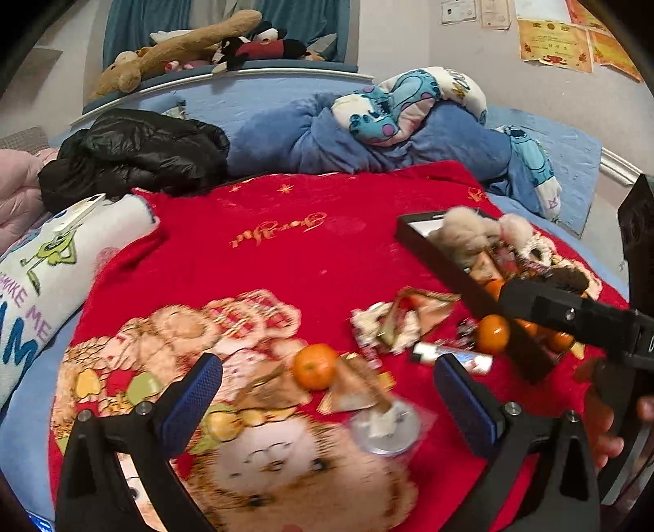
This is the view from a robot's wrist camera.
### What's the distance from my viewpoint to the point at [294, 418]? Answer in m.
0.175 m.

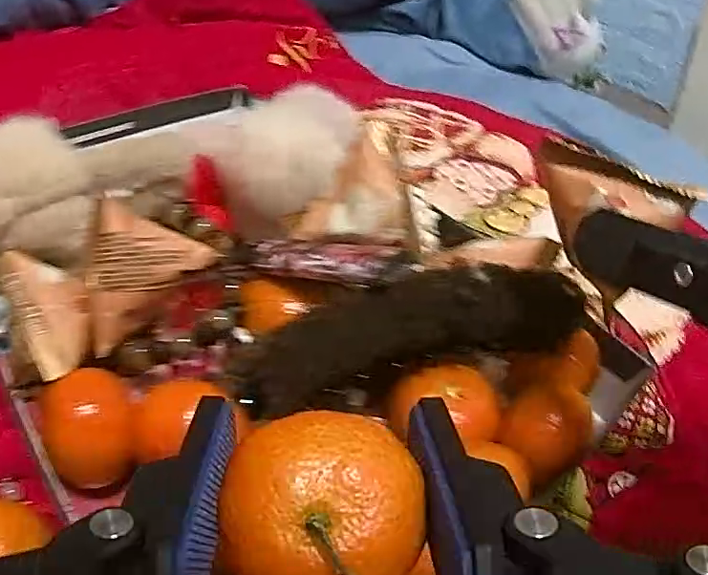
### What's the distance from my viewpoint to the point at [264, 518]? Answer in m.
0.095 m.

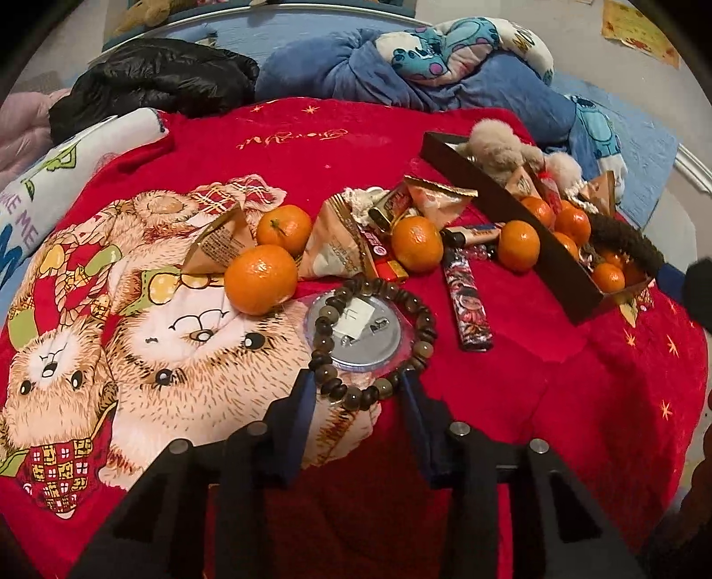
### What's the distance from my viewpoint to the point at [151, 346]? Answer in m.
0.118 m.

